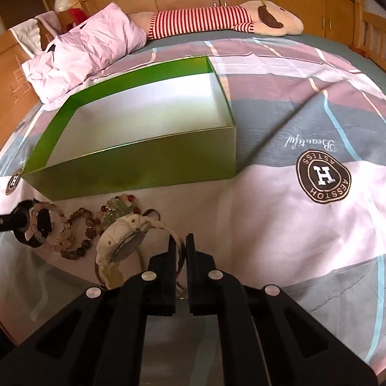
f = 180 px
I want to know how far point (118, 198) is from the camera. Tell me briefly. Looks like 0.206m.
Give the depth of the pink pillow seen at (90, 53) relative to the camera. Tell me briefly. It's roughly 0.455m from the lens.
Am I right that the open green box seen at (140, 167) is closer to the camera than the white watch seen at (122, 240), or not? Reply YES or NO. NO.
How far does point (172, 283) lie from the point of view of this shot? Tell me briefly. That's 0.076m.
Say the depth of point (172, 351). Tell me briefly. 0.117m from the camera.
